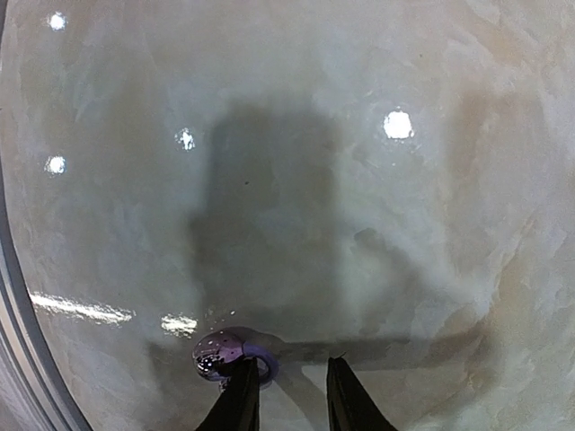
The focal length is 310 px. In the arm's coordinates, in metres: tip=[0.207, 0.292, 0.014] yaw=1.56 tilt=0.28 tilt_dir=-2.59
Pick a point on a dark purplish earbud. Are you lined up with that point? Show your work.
Dark purplish earbud: pixel (223, 350)
Where the gripper would land: (295, 360)
Error right in the picture ≈ -0.022 m
Error up in the picture ≈ 0.009 m
Picture right, in the arm's axes = (cos(yaw), sin(yaw)) = (cos(1.56), sin(1.56)) = (0.011, 1.000)
Picture up, in the arm's axes = (-sin(yaw), cos(yaw)) = (-1.000, 0.011)
Move = error right × picture right + error up × picture up = -0.022 × (0.011, 1.000) + 0.009 × (-1.000, 0.011) = (-0.009, -0.022) m
Target = tip + move = (0.207, 0.292) + (-0.009, -0.022) = (0.198, 0.270) m
Distance to move = √((-0.009)² + (-0.022)²) = 0.024 m
Lined up (within 0.02 m)? 0.024 ≥ 0.02, so no
